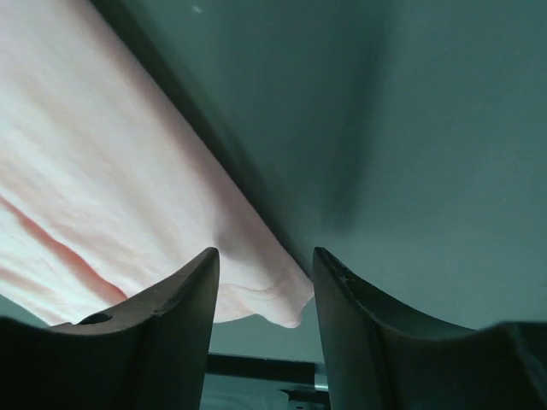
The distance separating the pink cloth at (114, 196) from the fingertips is 0.078 m.
